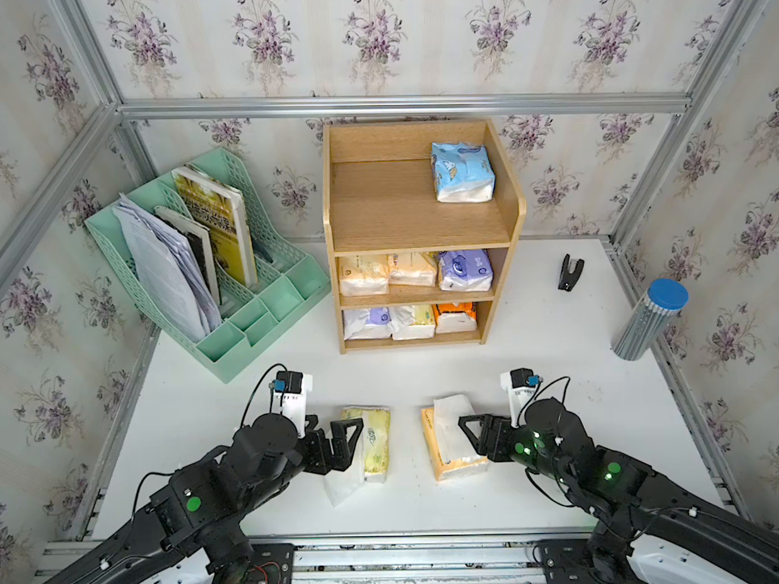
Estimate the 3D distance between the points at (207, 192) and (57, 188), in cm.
26.1
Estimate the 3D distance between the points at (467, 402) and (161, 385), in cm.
63.4
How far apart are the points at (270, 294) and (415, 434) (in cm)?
42.9
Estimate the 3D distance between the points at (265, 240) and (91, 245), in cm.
38.5
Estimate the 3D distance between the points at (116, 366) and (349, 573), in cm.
63.9
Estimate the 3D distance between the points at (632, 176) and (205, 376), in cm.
110.4
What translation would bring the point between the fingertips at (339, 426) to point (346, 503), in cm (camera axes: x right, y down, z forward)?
0.6, 15.8, 7.0
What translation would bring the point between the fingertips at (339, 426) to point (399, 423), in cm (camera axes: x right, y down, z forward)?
10.3, 4.0, 14.8
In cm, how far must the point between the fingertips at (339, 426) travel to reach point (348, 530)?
19.9
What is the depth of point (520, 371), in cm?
73.8
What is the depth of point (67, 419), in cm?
84.2
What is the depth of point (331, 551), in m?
0.78
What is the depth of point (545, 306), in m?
1.11
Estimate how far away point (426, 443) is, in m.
0.87
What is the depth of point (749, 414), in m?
0.86
